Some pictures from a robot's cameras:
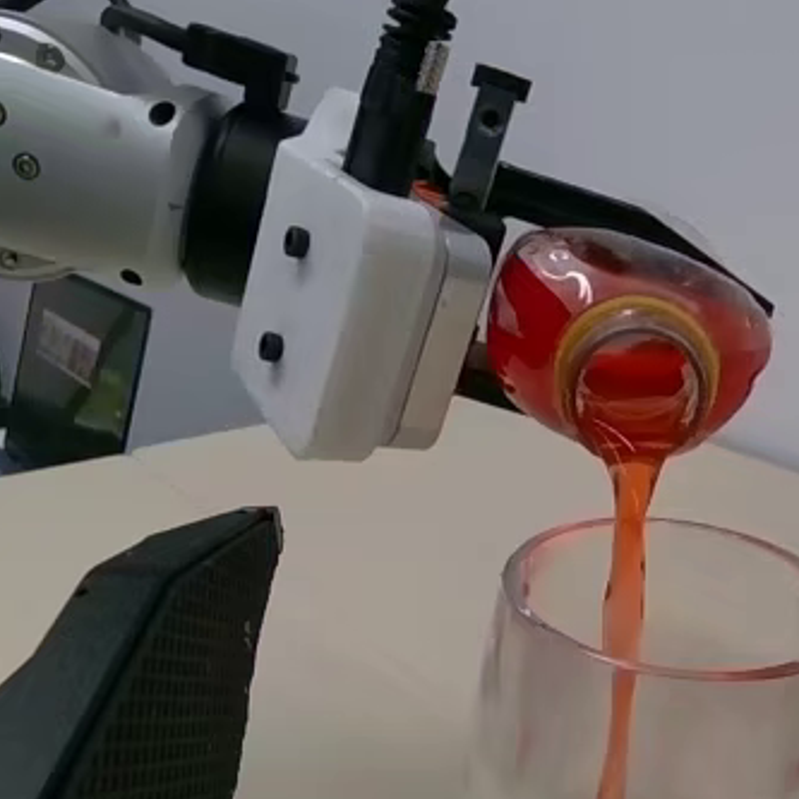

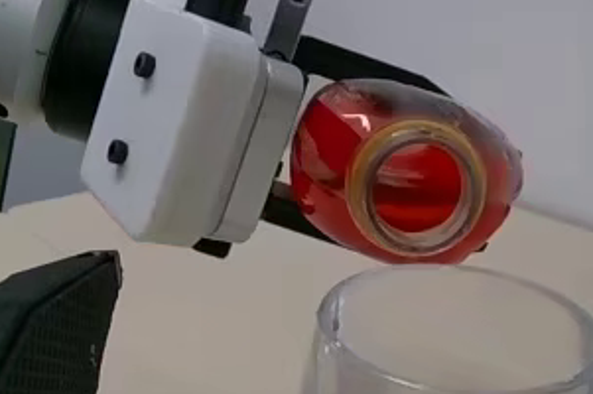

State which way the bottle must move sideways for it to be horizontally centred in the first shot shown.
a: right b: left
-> b
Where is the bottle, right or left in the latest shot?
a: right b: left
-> a
